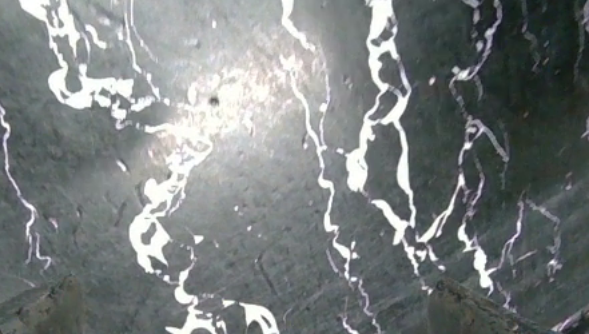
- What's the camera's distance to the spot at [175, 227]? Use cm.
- 25.3 cm
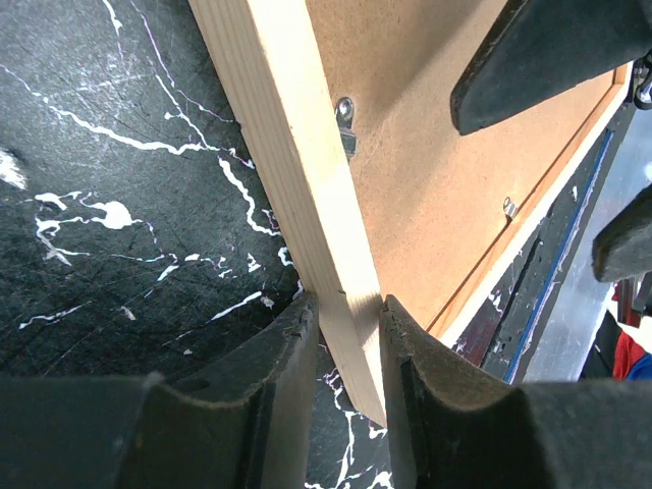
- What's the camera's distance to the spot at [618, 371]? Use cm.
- 94.7 cm
